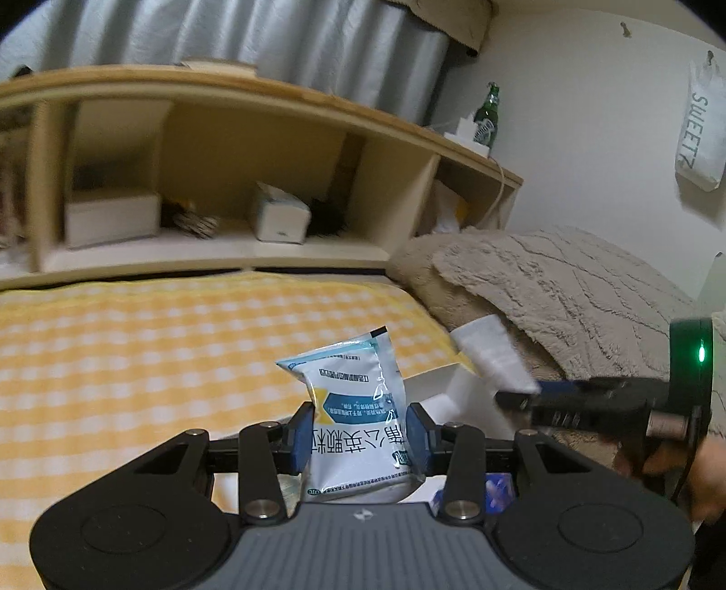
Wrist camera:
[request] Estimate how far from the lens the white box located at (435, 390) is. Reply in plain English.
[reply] The camera is 16.4 in from the white box located at (435, 390).
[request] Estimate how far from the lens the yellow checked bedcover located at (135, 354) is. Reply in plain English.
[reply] The camera is 12.5 in from the yellow checked bedcover located at (135, 354).
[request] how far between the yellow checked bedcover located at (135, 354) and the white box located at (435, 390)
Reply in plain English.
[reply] About 14.3 in.
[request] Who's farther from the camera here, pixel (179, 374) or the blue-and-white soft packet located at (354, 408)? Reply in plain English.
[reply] That's pixel (179, 374).
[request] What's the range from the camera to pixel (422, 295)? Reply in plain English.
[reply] 24.5 in or so.
